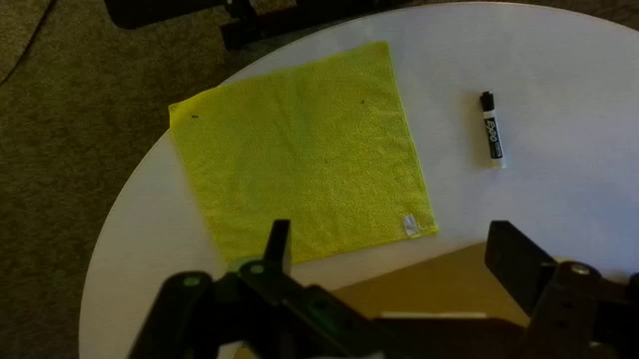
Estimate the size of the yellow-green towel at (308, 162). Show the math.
Actual size ≈ 36.8 cm
Edges: (195, 193), (409, 135)
Size in pixels = √((409 - 195)² + (193 - 135)²) = 222 px
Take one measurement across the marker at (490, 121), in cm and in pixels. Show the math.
Actual size ≈ 12.4 cm
Edges: (485, 91), (499, 168)
Size in pixels = √((499 - 485)² + (168 - 91)²) = 78 px
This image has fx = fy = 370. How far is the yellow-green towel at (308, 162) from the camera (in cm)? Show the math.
Depth = focal length · actual size / size in pixels = 370 · 36.8 / 222 = 61.3 cm
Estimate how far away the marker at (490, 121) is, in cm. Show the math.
Depth = focal length · actual size / size in pixels = 370 · 12.4 / 78 = 58.8 cm
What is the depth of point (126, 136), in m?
1.39
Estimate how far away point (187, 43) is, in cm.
128.6
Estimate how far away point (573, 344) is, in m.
0.08
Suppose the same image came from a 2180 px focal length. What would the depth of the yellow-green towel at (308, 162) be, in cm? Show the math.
Depth = focal length · actual size / size in pixels = 2180 · 36.8 / 222 = 361.4 cm
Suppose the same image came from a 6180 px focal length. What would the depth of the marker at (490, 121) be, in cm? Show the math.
Depth = focal length · actual size / size in pixels = 6180 · 12.4 / 78 = 982.5 cm
